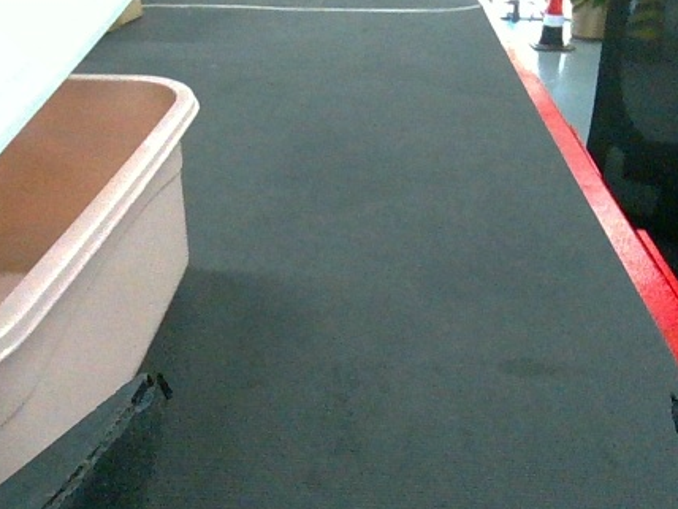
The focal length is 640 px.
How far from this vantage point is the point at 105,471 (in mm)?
86

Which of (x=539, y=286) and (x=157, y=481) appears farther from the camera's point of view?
(x=539, y=286)

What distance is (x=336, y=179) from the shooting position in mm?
677

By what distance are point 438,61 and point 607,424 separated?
0.81 meters

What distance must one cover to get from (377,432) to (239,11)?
123.3 centimetres

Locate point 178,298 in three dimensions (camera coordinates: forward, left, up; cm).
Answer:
(49.2, 12.3, -3.4)

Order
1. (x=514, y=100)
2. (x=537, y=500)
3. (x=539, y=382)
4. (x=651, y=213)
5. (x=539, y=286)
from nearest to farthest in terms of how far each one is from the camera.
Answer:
1. (x=537, y=500)
2. (x=539, y=382)
3. (x=539, y=286)
4. (x=514, y=100)
5. (x=651, y=213)

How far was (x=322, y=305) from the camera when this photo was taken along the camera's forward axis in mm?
483

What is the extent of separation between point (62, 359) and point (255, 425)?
132 millimetres

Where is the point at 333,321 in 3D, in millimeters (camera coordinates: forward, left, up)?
(467, 4, -49)

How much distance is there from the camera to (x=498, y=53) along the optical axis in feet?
3.61

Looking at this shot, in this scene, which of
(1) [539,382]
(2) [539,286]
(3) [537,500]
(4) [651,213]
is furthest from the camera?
(4) [651,213]

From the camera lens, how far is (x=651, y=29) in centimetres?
119.7

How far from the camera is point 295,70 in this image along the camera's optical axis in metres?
1.02

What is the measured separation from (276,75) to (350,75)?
117mm

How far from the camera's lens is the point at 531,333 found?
1.485ft

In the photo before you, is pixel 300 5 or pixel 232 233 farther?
pixel 300 5

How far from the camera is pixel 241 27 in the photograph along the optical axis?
127.8 centimetres

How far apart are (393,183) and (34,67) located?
1.407ft

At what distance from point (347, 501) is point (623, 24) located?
120.9 cm

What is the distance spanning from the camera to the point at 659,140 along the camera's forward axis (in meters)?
1.23

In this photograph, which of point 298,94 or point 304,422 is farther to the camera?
point 298,94

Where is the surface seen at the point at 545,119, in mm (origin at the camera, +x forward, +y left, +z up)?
(834, -275, 180)
